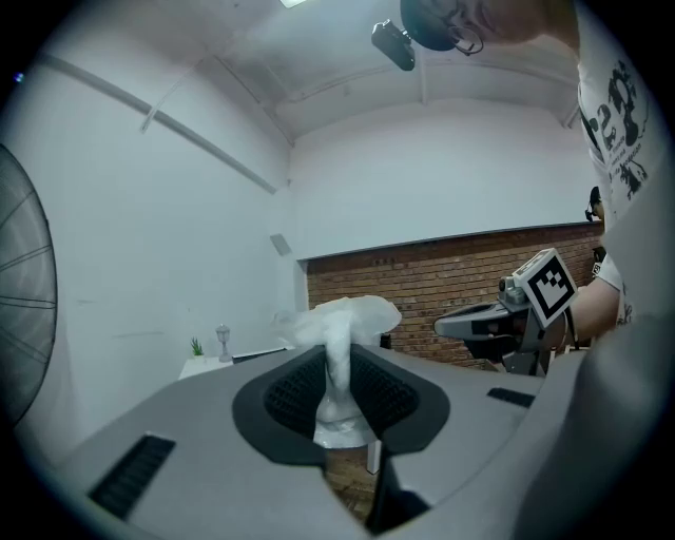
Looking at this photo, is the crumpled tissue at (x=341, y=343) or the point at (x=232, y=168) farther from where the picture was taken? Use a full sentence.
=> As for the crumpled tissue at (x=341, y=343) and the point at (x=232, y=168), the farther away is the point at (x=232, y=168).
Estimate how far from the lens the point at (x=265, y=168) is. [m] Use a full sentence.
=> Along the camera's viewing axis, the point at (x=265, y=168) is 1.469 m out.
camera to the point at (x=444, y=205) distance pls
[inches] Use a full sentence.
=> The point at (x=444, y=205) has a depth from the camera of 51.1 in.
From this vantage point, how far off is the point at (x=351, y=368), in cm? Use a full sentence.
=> Measured from the camera, the point at (x=351, y=368) is 9.6 cm away.
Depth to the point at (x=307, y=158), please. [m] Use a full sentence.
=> The point at (x=307, y=158) lies at roughly 1.943 m from the camera.
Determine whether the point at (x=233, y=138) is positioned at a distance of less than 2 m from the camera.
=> Yes.
